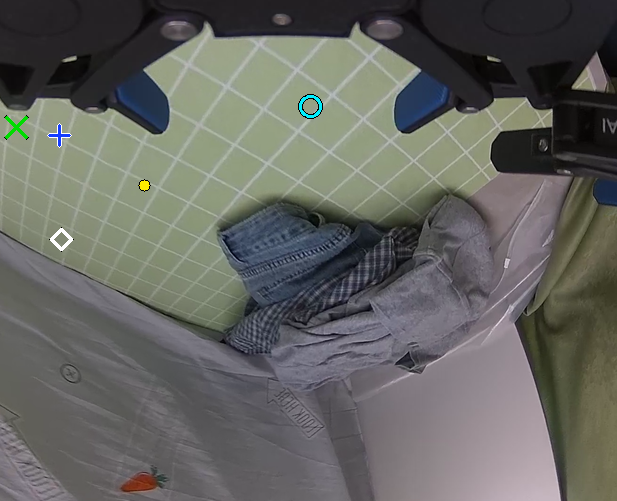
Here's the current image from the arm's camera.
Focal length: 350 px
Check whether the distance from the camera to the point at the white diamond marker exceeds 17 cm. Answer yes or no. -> yes
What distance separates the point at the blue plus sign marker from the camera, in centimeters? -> about 26.9 cm
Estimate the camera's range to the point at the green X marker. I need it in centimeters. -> about 25.0 cm
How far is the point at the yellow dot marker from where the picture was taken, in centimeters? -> about 33.1 cm
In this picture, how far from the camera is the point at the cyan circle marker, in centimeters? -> about 28.0 cm
